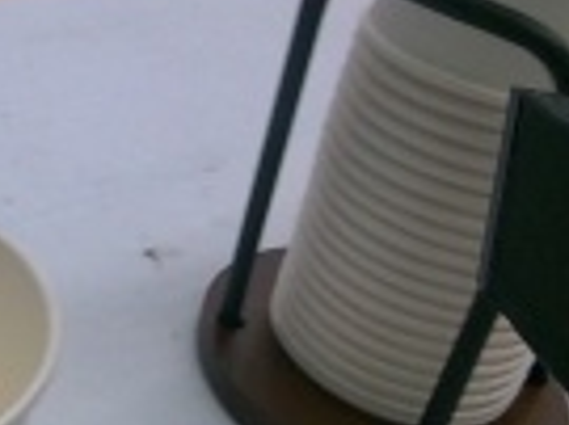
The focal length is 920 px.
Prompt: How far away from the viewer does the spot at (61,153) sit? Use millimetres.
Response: I'd estimate 371 millimetres.

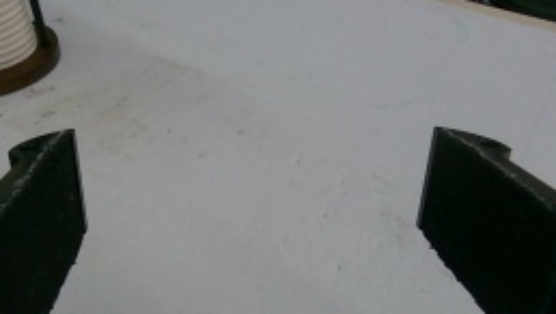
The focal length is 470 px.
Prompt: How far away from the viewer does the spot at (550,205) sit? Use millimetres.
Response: I'd estimate 80 millimetres.

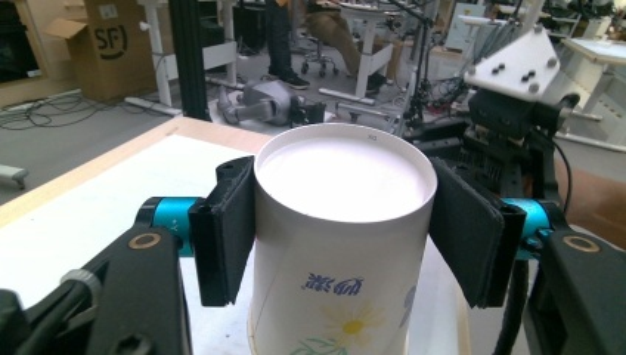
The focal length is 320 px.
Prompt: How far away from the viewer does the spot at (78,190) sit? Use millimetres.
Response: I'd estimate 434 millimetres.

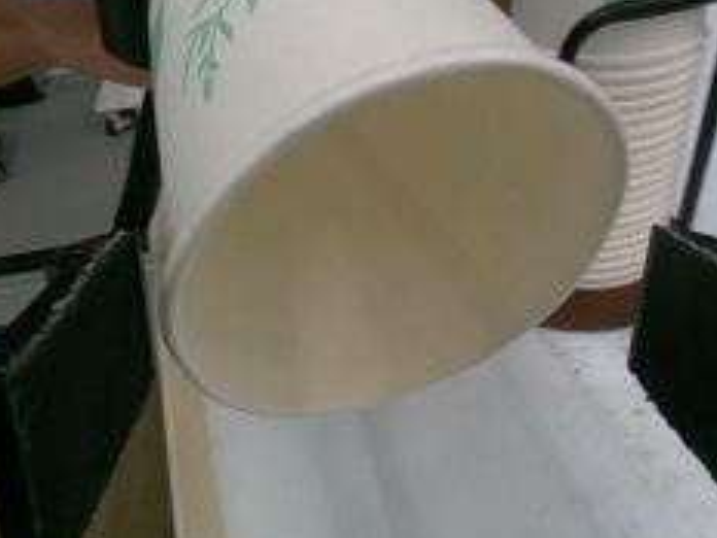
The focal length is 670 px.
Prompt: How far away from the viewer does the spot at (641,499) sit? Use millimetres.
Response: I'd estimate 215 millimetres.

